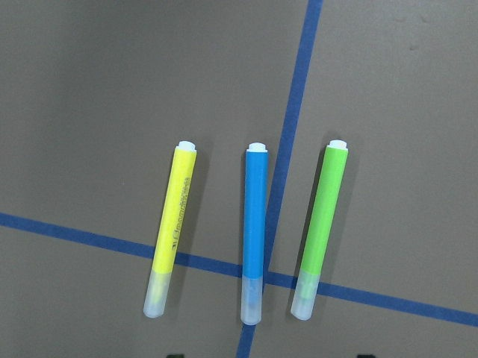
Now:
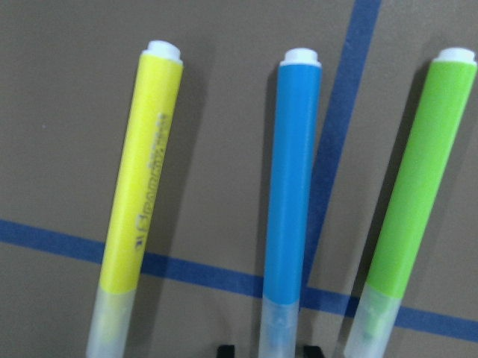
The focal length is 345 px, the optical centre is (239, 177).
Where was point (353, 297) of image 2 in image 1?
[294, 277]
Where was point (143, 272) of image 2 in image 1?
[175, 263]
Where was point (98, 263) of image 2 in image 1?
[151, 258]
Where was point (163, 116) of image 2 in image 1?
[187, 178]
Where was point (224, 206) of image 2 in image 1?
[220, 225]
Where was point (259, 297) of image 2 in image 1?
[241, 276]
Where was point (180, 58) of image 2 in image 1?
[195, 149]
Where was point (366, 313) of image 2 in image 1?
[300, 285]
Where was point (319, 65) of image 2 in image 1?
[266, 151]
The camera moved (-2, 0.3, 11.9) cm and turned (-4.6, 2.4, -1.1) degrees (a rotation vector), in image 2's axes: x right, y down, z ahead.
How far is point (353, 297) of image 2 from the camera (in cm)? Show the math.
Same point in image 1: (294, 277)
Lens distortion: small
Corrected for the turn = (294, 277) rotated by (4.6, -2.4, 1.1) degrees = (277, 248)
Shift in x = 277 - 353 = -76 px
Pixels from centre = 277 - 239 = 38 px
Depth = (focal length × move right - pixels from centre × move ahead) / shift = (345 × (-2) - 38 × 11.9) / (-76) = (-690 - 452.2) / (-76) = -1142.2 / (-76) = 15.0 cm
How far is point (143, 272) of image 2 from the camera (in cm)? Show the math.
Same point in image 1: (175, 263)
Lens distortion: small
Corrected for the turn = (175, 263) rotated by (4.6, -2.4, 1.1) degrees = (160, 233)
Shift in y = 233 - 272 = -39 px
Pixels from centre = 233 - 177 = 56 px
Depth = (focal length × move down - pixels from centre × move ahead) / shift = (345 × 0.3 - 56 × 11.9) / (-39) = (103.5 - 666.4) / (-39) = -562.9 / (-39) = 14.4 cm
